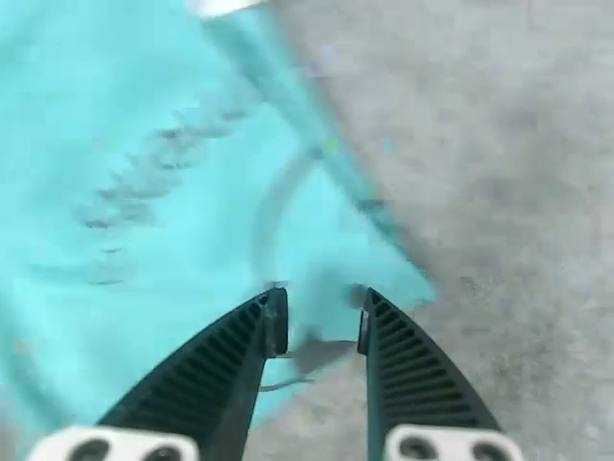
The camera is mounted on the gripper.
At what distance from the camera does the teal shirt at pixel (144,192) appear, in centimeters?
Approximately 16.2 centimeters

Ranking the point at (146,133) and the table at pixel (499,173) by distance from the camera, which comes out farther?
The table at pixel (499,173)

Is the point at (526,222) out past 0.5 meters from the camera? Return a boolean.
False

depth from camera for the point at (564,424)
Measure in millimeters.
Approximately 208 millimeters

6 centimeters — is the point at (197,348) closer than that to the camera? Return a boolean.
False

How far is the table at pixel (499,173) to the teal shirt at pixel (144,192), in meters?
Approximately 0.143 meters

